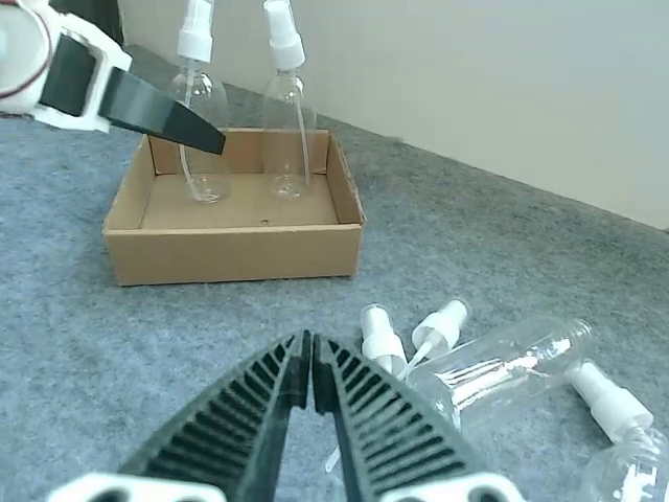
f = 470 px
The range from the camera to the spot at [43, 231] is 13.3 inches.
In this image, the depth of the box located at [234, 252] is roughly 11.5 inches.
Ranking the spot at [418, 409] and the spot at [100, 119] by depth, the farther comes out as the spot at [100, 119].
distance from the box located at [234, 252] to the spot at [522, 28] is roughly 12.0 inches
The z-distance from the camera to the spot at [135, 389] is 9.4 inches.
